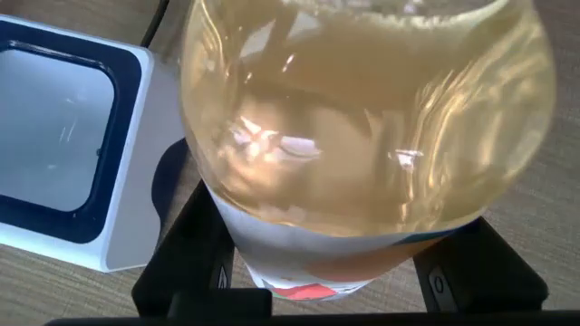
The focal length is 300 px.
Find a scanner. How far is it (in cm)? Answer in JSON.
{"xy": [62, 172], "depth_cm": 13.4}
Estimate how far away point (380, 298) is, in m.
0.181
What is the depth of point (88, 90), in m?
0.135
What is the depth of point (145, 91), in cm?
13.1
